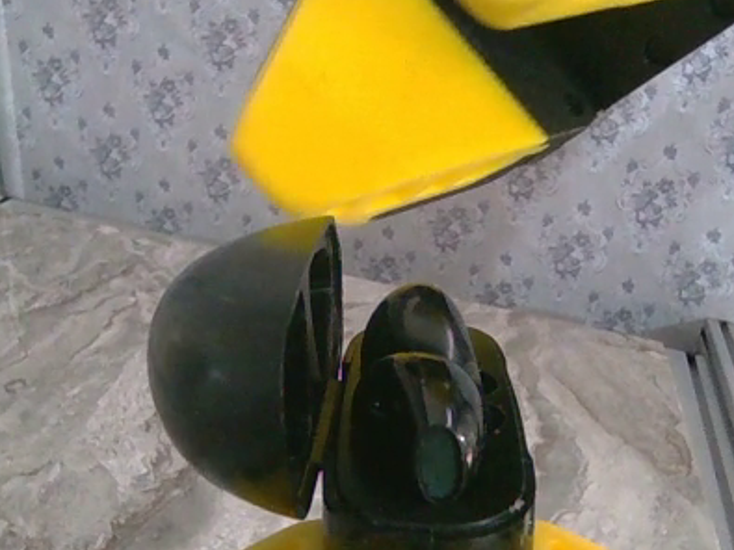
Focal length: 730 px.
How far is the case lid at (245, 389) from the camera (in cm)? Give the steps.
Actual span ≈ 2.8 cm
Edge pixels: (245, 236), (245, 498)
Span in the image = 498 − 236 = 262 px
Depth = focal length × actual span / span in the image = 730 × 2.8 / 262 = 7.8 cm
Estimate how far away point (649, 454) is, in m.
0.486
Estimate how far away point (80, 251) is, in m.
0.609
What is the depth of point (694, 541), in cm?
42.0
